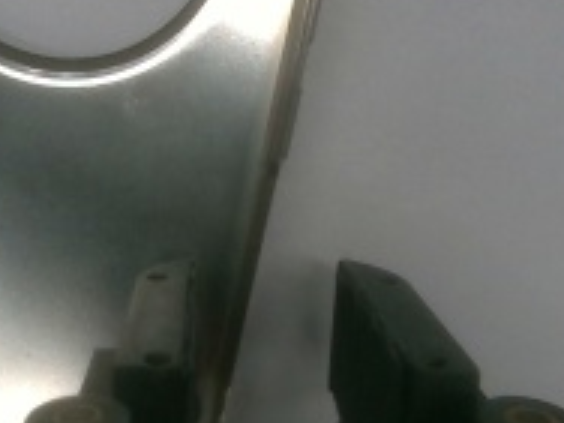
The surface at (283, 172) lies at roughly 4.5 inches from the camera.
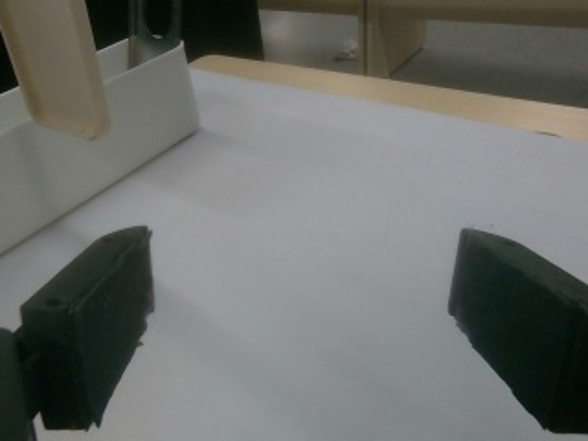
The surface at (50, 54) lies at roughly 9.5 inches from the camera.
